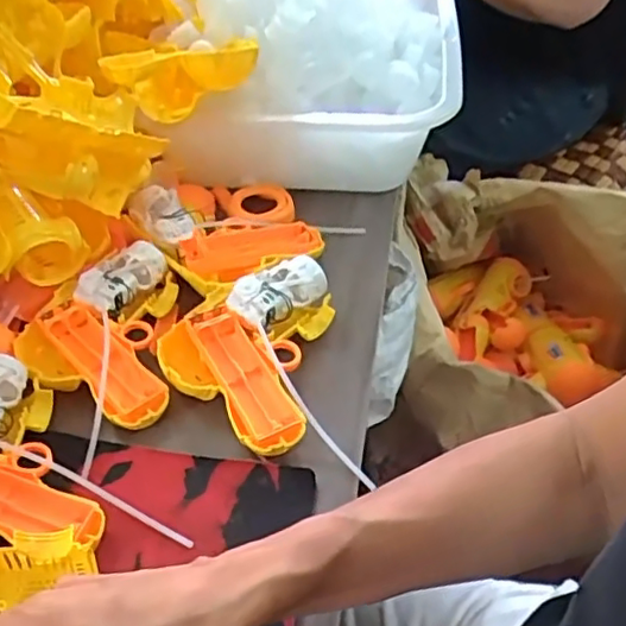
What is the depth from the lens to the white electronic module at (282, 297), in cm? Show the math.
Opposite edges: (230, 310), (318, 262)
True size parallel to the image plane ≈ 7.3 cm
Size in the image = √((318 − 230)² + (310 − 262)²) = 100 px
Focal length ≈ 700 px
Depth = focal length × true size ÷ size in the image = 700 × 7.3 ÷ 100 = 51.1 cm
